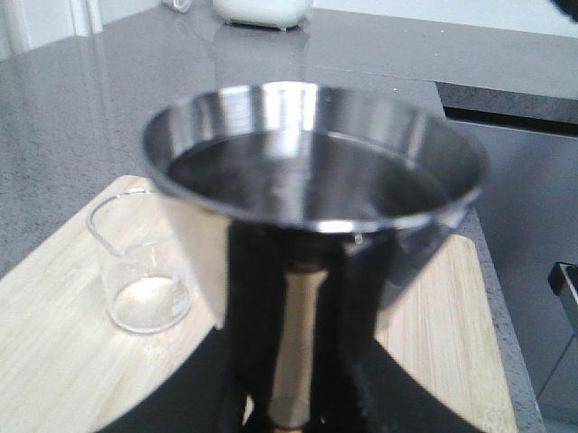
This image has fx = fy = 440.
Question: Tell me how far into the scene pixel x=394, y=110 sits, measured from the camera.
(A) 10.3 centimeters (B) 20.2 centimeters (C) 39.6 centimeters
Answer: (A) 10.3 centimeters

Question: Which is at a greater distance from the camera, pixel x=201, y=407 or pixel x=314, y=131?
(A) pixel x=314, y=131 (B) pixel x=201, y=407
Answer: (A) pixel x=314, y=131

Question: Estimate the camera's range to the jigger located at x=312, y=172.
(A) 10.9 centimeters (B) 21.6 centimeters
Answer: (A) 10.9 centimeters

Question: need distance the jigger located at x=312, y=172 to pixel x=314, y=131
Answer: 1.0 centimeters

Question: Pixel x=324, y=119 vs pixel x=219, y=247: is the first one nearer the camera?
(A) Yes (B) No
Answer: (B) No

